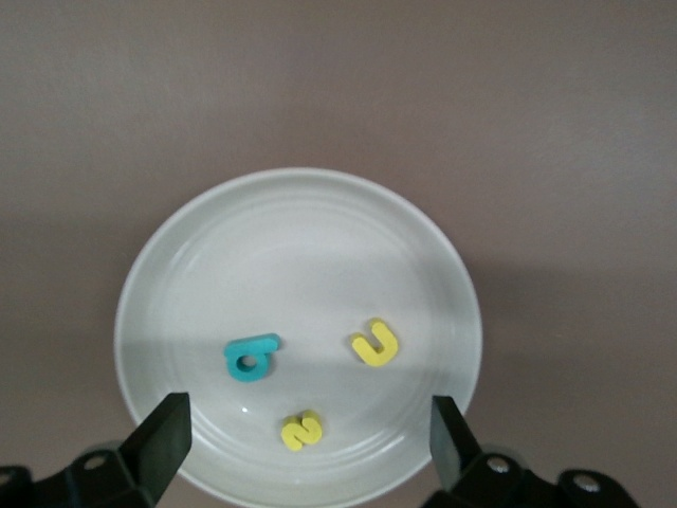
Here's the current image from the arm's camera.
<question>Relative to the claw's center line in the wrist camera, how far up or down is the beige plate near [308, 255] (millimetres)? Roughly is fine. Digits only. Use signs: + is down.</question>
<answer>-51</answer>
<question>How far does the arm still need to advance before the fingertips are even with the beige plate near [308, 255] (millimetres)? Roughly is fine. Digits only.</question>
<answer>76</answer>
<question>How far do the fingertips need to slide left or right to match up with the beige plate near [308, 255] (millimetres)? Roughly is fine. Digits only. Positive means right.</question>
<answer>-7</answer>
